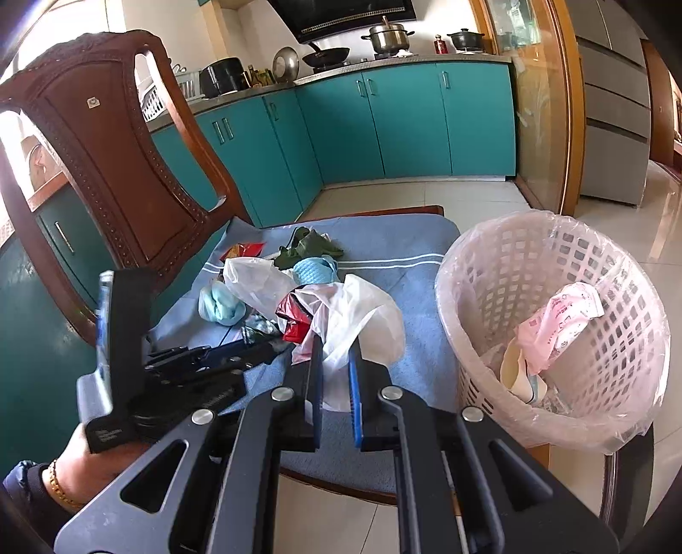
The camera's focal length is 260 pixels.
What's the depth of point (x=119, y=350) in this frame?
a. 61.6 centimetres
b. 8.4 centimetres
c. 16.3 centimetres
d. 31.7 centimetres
b

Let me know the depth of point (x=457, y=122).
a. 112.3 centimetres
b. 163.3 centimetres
a

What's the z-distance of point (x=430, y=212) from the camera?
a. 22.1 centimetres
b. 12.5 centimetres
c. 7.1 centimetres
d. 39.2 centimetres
d

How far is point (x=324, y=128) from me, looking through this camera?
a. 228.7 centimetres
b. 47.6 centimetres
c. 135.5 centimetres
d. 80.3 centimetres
c

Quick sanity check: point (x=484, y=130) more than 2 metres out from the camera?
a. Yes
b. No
b

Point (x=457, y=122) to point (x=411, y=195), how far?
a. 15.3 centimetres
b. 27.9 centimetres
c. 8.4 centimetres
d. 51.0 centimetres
d

